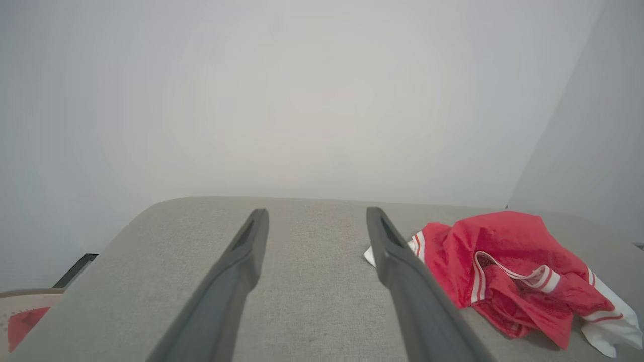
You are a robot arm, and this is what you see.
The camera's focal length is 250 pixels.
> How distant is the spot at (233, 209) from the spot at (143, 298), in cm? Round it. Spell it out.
twenty centimetres
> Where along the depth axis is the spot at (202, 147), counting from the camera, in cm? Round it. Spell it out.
sixty-three centimetres
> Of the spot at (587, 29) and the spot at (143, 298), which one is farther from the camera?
the spot at (587, 29)
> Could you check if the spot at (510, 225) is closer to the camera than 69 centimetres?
yes
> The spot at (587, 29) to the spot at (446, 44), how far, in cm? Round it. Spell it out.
thirty-eight centimetres
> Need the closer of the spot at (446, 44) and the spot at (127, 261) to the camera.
the spot at (127, 261)
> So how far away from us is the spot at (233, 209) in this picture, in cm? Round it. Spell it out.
forty-seven centimetres
